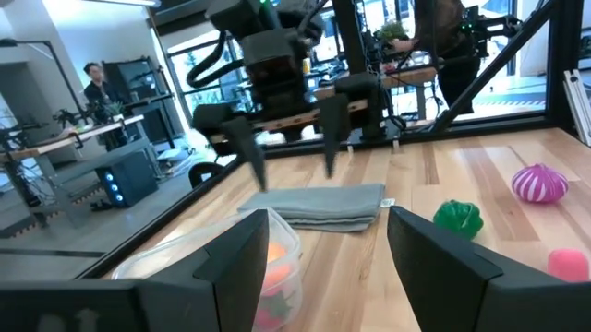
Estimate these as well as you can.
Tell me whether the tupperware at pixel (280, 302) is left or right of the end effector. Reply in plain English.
Relative to the end effector, the tupperware at pixel (280, 302) falls on the left.

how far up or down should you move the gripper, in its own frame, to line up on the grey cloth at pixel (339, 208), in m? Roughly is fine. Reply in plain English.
The up/down move of the end effector in its own frame that lines it up with the grey cloth at pixel (339, 208) is 0.16 metres down.

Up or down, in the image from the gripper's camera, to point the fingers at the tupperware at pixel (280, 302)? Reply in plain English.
In the camera picture, the jaws need to travel toward the tupperware at pixel (280, 302) by going down.

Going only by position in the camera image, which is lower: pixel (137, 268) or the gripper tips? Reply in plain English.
Pixel (137, 268) is lower in the camera image.

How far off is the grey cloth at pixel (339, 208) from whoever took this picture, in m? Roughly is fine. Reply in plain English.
The grey cloth at pixel (339, 208) has a depth from the camera of 0.47 metres.

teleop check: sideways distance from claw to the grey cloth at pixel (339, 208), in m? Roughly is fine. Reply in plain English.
With respect to the gripper tips, the lateral displacement of the grey cloth at pixel (339, 208) is 0.05 metres to the right.

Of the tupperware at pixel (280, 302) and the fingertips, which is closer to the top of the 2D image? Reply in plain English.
The fingertips are closer to the top edge than the tupperware at pixel (280, 302).

